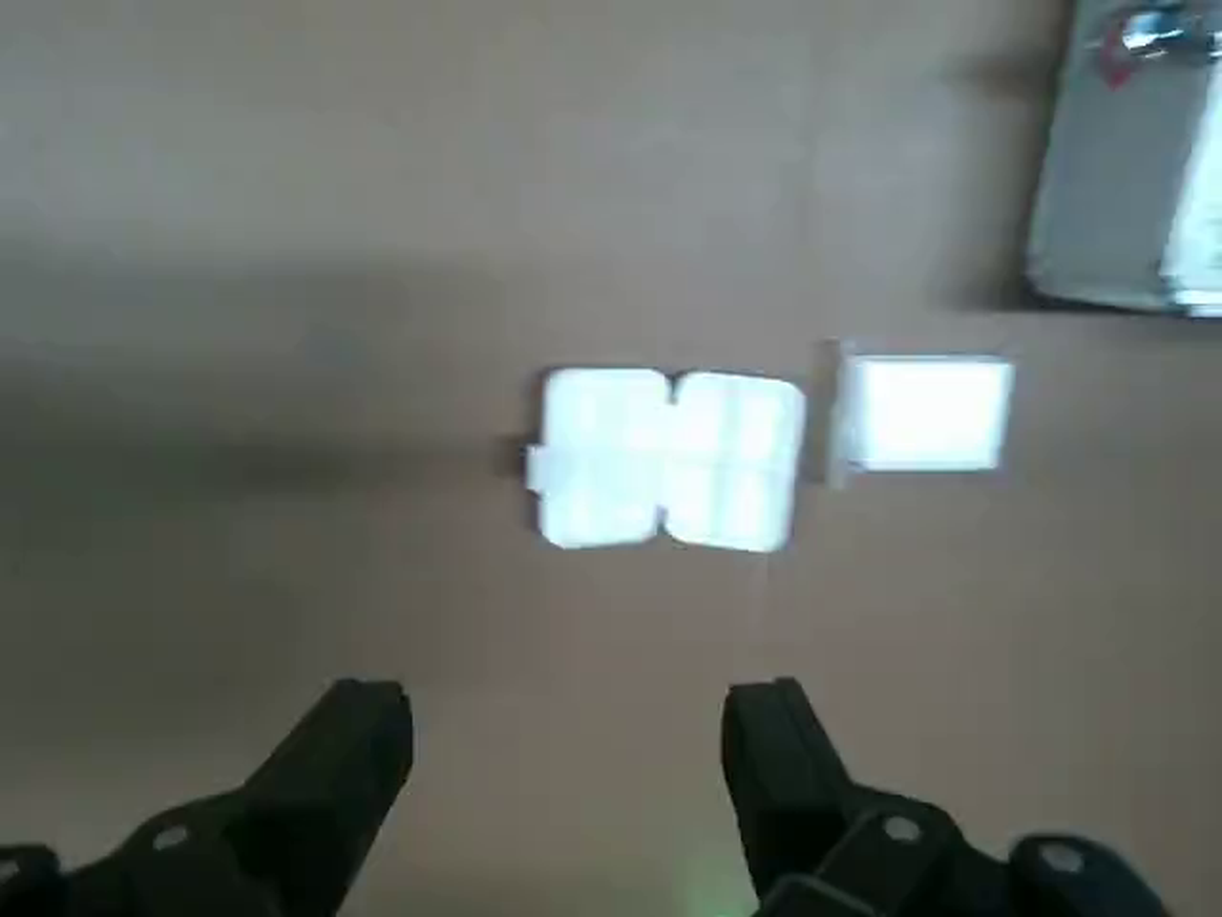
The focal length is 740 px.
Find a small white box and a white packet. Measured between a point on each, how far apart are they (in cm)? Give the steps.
Small white box: at (930, 413), depth: about 45.2 cm
White packet: at (669, 461), depth: about 45.9 cm
Gap in the image plane: about 16.3 cm
Depth gap = 45.9 - 45.2 = 0.7 cm
Total distance = sqrt(gap in the image plane^2 + depth gap^2) = sqrt(16.3^2 + 0.7^2) = 16.3 cm
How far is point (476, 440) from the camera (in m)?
0.456
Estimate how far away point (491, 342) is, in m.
0.438
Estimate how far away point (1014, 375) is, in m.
0.475
